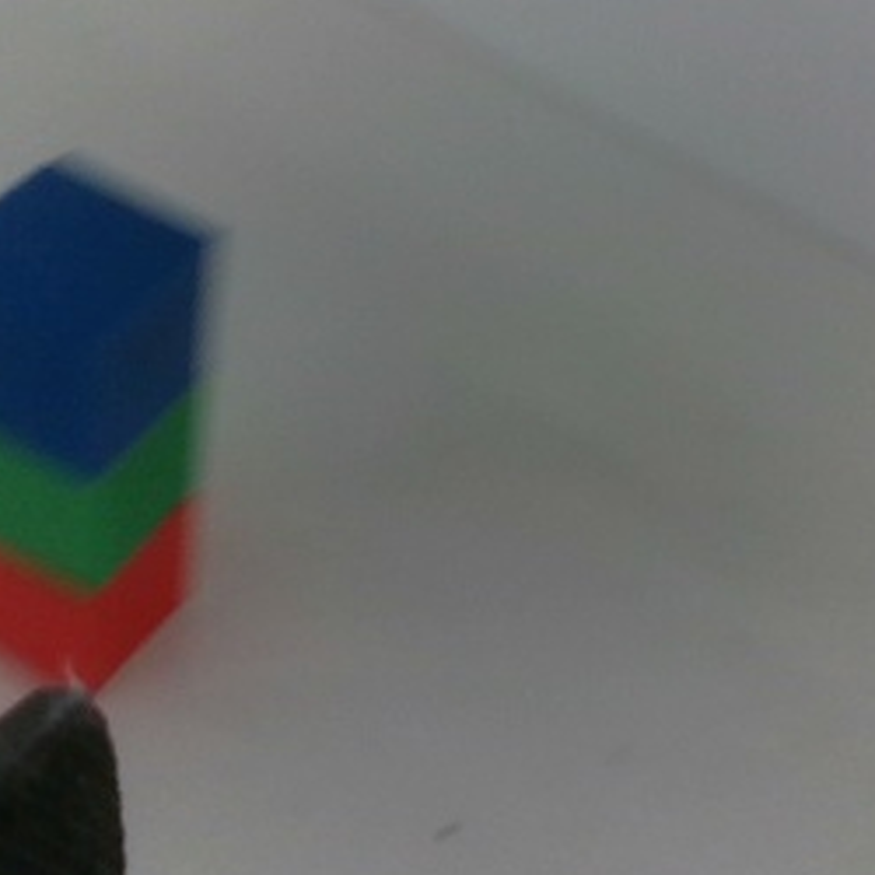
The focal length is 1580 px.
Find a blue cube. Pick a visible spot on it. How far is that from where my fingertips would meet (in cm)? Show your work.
Where the fingertips would meet: at (611, 794), depth ≈ 11.9 cm
Blue cube: at (68, 271), depth ≈ 37.8 cm
Forward = object depth − fingertip depth = 37.8 − 11.9 = 25.9 cm
Right of the fingertips ≈ -11.5 cm
Down from the fingertips ≈ -5.6 cm
Straight-line distance = √(forward² + right² + down²) = √(25.9² + (-11.5)² + (-5.6)²) = 28.9 cm
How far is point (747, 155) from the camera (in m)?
0.697
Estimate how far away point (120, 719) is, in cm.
46.4
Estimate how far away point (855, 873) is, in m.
0.476
